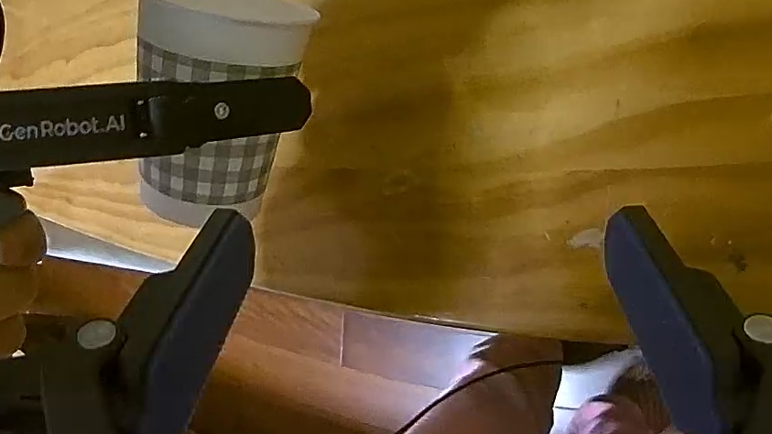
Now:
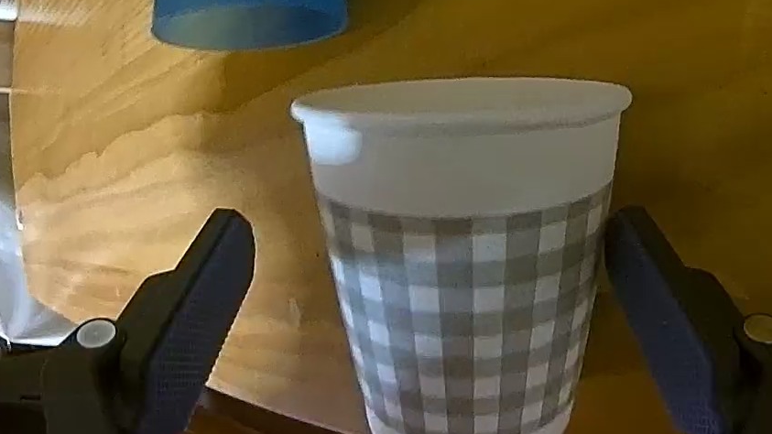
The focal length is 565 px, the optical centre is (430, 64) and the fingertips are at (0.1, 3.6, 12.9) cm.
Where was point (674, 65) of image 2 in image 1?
[409, 46]
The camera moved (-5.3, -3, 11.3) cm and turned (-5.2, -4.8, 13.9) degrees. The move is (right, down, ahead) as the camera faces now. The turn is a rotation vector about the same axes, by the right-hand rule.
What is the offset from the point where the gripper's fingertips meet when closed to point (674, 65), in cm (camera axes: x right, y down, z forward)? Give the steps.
Match in image 1: (409, 46)
Lens distortion: significant, but it mostly cancels in the depth
Without the rotation = (409, 46) rotated by (5.2, 4.8, -13.9) degrees = (446, -5)
Shift in x = 446 − 674 = -228 px
Pixels from centre = 446 − 430 = 16 px
Depth = (focal length × move right − pixels from centre × move ahead) / shift = (565 × (-5.3) − 16 × 11.3) / (-228) = (-2994.5 − 180.8) / (-228) = -3175.3 / (-228) = 13.9 cm
Right of the camera ≈ 6.4 cm
Down from the camera ≈ 0.0 cm
From the fingertips = (right, down, depth) − fingertips = (6.4, 0.0, 13.9) − (0.1, 3.6, 12.9) = (6.3, -3.6, 1.0) cm
If I closed now, would that point be between the fingertips? no
